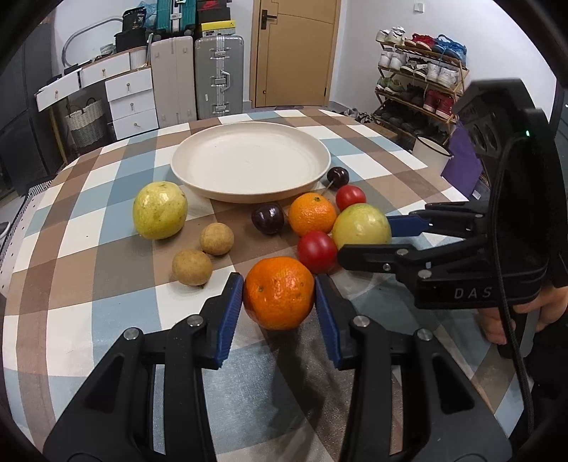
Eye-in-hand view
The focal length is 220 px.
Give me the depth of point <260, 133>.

The depth is 33.0 centimeters.

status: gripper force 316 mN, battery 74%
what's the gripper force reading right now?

the gripper force is 316 mN.

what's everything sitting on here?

a table with a striped, checked pattern

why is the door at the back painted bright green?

the door at the back isn't green, it's a light wood colour.

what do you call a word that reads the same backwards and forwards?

a word like that is called a palindrome.

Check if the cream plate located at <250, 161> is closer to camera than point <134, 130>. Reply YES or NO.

YES.

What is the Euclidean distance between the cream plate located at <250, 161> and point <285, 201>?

8.9 centimeters

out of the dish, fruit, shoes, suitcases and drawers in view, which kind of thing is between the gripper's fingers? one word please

fruit

